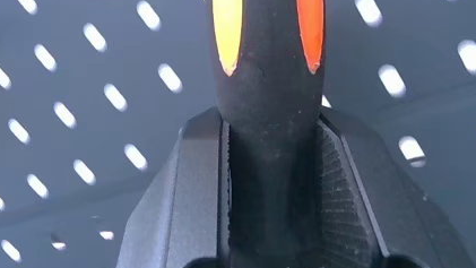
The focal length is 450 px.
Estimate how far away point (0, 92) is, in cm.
16.5
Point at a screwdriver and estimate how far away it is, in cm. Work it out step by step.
Pixel: (266, 0)
Edges: (218, 104), (319, 104)
Apparent size = 319 − 218 = 101 px
Real size ≈ 1.9 cm
Depth = focal length × real size / apparent size = 450 × 1.9 / 101 = 8.5 cm
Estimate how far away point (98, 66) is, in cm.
15.5
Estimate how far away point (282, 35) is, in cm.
7.8
